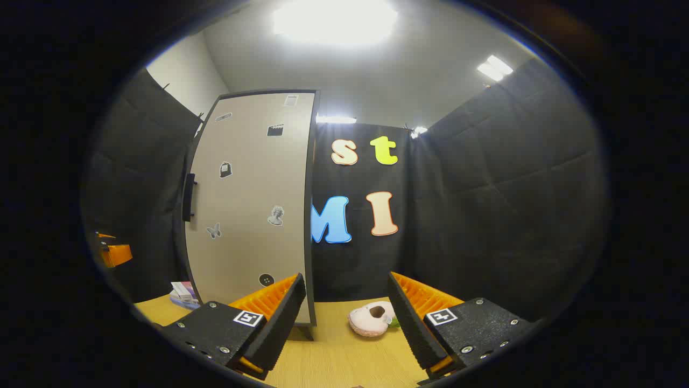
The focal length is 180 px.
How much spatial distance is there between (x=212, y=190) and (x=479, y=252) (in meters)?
1.06

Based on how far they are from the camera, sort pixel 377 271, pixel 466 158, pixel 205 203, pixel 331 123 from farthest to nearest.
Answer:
pixel 331 123 → pixel 377 271 → pixel 466 158 → pixel 205 203

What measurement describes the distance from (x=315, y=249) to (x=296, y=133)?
821mm

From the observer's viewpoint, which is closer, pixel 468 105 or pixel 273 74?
pixel 468 105

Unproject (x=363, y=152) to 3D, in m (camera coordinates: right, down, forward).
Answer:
(0.135, -0.396, 1.267)

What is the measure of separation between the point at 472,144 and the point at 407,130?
63.5 cm

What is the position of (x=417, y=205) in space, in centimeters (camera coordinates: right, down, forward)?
(46.7, 5.2, 103.7)

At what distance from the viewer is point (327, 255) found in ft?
3.35

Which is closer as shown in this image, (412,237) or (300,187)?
(300,187)

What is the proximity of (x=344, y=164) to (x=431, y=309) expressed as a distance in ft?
3.95

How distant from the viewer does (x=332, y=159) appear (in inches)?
48.78

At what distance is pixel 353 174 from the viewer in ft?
4.01

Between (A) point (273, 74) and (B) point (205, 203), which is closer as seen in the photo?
(B) point (205, 203)

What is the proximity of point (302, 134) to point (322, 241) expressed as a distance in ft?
2.61

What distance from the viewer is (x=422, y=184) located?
1026 millimetres

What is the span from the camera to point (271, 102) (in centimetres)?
43.3

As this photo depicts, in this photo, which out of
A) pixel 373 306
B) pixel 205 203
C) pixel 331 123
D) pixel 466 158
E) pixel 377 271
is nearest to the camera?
pixel 205 203

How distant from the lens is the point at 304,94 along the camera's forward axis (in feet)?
1.50

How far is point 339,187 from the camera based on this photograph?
118.0 cm

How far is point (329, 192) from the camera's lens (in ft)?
3.81

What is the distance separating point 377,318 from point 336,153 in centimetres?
119.1

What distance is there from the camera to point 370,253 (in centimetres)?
105.2

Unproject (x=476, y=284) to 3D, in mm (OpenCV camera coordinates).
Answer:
(624, 468, 532)
